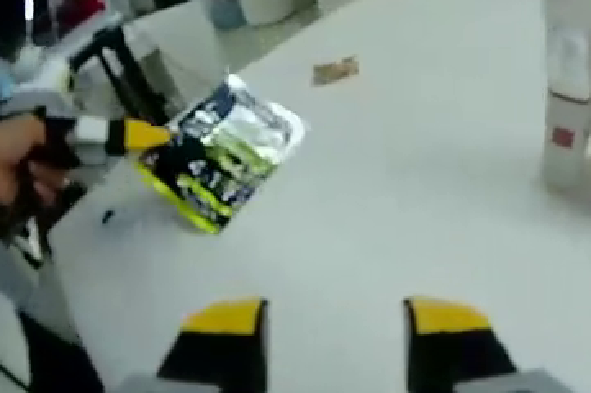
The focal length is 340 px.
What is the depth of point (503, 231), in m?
0.211
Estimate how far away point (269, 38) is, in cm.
324.7
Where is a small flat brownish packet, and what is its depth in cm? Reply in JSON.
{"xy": [336, 69], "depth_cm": 47.9}
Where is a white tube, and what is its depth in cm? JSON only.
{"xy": [573, 54], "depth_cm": 15.7}
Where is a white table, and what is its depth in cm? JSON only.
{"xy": [465, 234], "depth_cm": 22.0}
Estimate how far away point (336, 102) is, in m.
0.407
